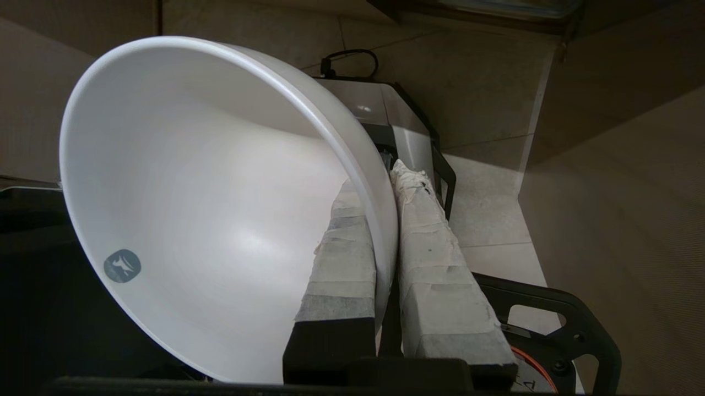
Who is nearer to the camera, pixel (85, 36) or pixel (579, 113)?
pixel (579, 113)
Let me know the depth of pixel (58, 40). A rough figure will do.
about 97 centimetres
What's the camera depth reading for pixel (595, 283)? A rough figure will do.
about 43 centimetres
Depth of pixel (442, 134) from the viewer? A rough figure will do.
about 107 centimetres
What is the depth value of pixel (475, 229)? A rough figure will do.
about 113 centimetres
